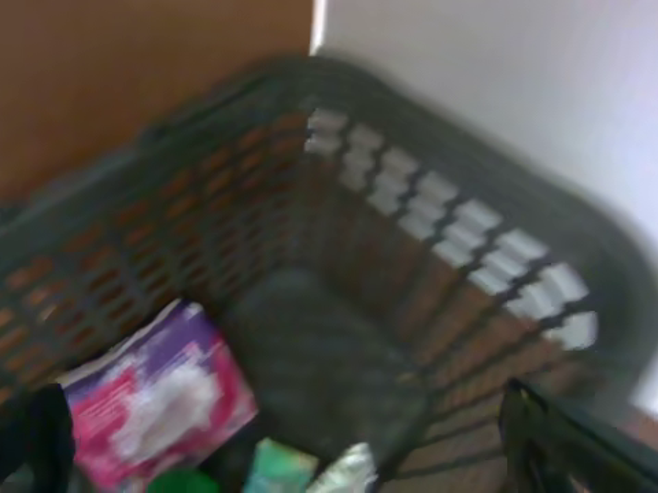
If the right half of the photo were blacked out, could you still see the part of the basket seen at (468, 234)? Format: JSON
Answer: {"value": "no"}
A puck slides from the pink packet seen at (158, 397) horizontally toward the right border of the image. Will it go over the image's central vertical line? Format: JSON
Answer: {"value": "yes"}
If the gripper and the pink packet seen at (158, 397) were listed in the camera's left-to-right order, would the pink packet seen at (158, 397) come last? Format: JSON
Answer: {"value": "no"}
